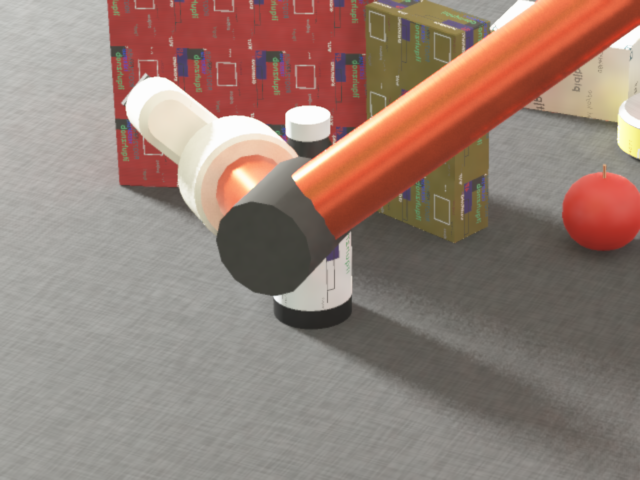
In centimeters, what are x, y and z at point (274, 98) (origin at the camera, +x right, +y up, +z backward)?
(-3.5, 10.9, -177.8)

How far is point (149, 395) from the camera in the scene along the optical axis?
5.047ft

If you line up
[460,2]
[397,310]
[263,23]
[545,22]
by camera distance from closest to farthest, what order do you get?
[545,22]
[397,310]
[263,23]
[460,2]

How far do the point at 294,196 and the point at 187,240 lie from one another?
20.60 inches

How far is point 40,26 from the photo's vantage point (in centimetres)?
214.3

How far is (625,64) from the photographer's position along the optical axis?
74.53 inches

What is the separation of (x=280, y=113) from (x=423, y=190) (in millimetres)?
134

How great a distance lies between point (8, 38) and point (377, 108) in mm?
510

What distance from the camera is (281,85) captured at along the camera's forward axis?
177.2cm

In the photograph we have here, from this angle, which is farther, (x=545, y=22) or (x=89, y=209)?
(x=89, y=209)

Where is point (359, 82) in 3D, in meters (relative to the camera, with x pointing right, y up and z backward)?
(0.030, 0.120, -1.762)

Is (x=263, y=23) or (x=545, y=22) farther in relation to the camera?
(x=263, y=23)

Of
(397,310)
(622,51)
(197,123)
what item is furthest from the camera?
(622,51)

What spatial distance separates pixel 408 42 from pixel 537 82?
18.29 inches

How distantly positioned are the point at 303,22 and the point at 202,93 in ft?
0.332

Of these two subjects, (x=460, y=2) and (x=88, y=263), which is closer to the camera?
(x=88, y=263)

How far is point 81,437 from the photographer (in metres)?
1.493

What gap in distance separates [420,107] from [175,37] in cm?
56.7

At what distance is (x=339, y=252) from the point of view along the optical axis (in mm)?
1596

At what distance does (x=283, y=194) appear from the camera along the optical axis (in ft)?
4.017

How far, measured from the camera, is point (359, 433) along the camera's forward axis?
4.888 feet

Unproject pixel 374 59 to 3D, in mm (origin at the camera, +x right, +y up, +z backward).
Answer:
(41, 135, -1722)

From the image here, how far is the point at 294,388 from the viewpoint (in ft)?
5.061
